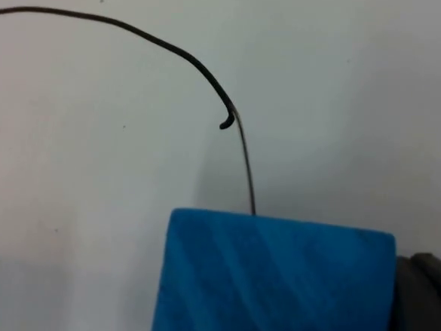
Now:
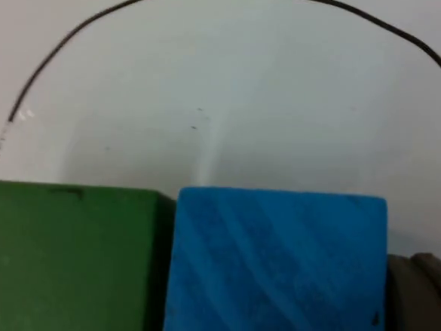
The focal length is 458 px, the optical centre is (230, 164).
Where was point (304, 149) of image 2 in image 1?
[71, 172]
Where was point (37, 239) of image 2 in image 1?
out of view
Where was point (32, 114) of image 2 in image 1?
out of view
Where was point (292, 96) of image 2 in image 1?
[58, 118]
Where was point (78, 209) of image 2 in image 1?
out of view
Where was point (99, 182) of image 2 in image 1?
out of view
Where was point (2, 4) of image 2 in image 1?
out of view
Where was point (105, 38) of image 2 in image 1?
out of view
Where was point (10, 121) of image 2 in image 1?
out of view
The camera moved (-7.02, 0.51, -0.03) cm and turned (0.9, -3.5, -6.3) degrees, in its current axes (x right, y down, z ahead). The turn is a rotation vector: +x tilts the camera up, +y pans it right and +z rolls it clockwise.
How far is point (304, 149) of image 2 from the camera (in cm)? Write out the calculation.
Match in image 1: (71, 172)
Lens distortion: small
Without the rotation = (71, 172) rotated by (-0.9, 3.5, 6.3) degrees = (101, 163)
Shift in x = 101 − 304 = -203 px
Pixels from centre = 101 − 230 = -129 px
Depth = (focal length × move right − pixels from centre × move ahead) ÷ shift = (458 × (-7.02) − (-129) × (-0.03)) ÷ (-203) = (-3215.16 − 3.87) ÷ (-203) = -3219.03 ÷ (-203) = 15.9 cm
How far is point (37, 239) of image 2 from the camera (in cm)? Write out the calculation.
Match in image 1: out of view, so can't triangulate
Estimated depth ≈ 11.1 cm
